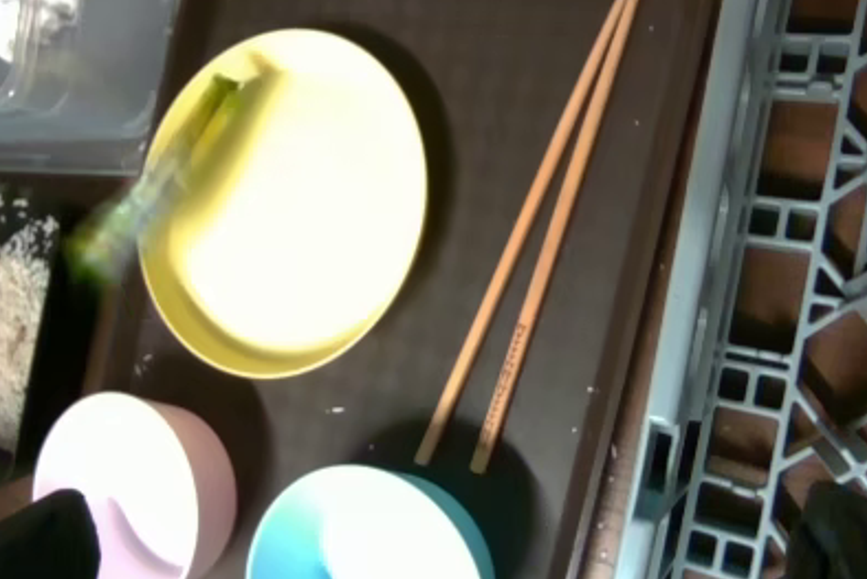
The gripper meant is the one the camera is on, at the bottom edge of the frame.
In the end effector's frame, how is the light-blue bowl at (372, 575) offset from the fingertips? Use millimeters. left: 30 mm, down: 202 mm, forward: 188 mm
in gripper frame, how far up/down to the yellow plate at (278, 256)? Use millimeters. down: 75 mm
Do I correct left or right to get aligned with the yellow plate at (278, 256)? left
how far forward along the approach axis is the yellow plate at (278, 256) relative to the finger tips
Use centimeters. 29.2 cm
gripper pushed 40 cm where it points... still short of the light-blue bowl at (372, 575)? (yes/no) no
